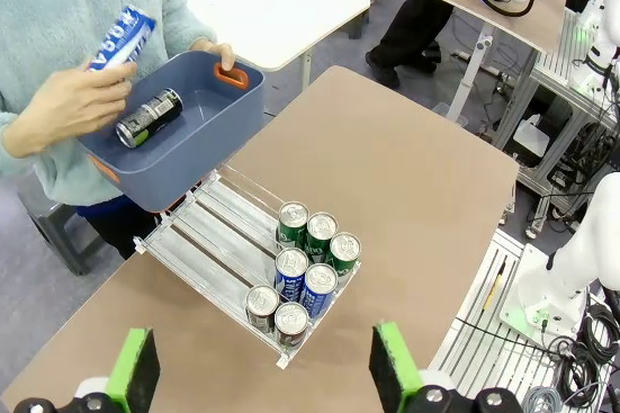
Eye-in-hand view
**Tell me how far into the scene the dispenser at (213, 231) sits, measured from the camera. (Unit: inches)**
32.3 in

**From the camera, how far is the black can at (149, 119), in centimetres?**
64.3 cm

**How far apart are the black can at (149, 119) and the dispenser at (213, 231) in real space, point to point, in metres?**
0.276 m

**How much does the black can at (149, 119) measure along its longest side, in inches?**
4.9 in

